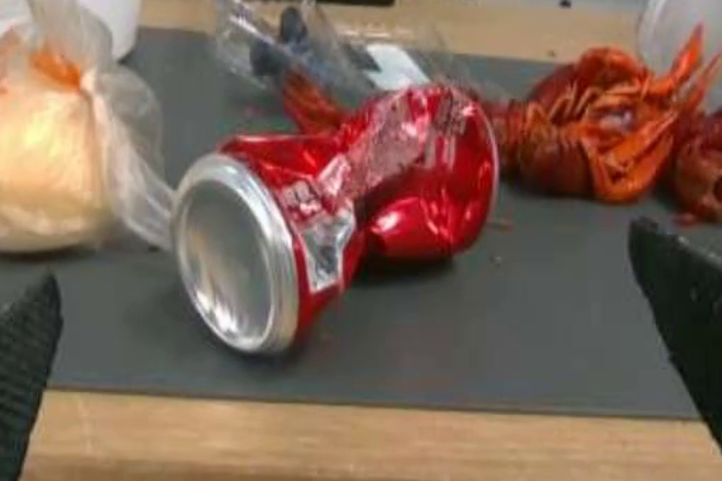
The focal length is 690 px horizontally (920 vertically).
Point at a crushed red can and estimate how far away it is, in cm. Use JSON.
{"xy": [281, 216], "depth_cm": 21.5}
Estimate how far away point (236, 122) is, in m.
0.415
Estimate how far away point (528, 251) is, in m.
0.319
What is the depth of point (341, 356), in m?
0.246
